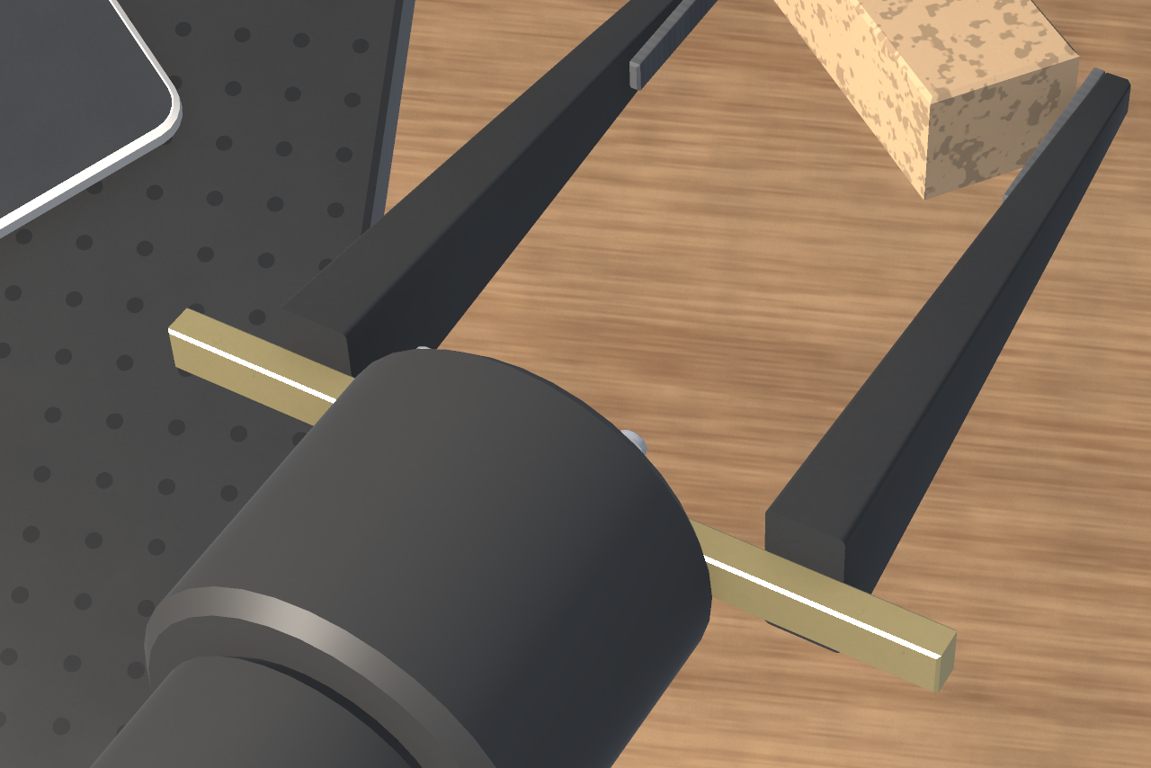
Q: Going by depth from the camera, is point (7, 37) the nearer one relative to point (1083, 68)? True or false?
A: true
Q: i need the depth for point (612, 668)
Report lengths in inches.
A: 16.0 in
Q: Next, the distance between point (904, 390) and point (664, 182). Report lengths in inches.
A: 55.4 in
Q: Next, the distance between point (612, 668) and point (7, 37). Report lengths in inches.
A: 18.4 in
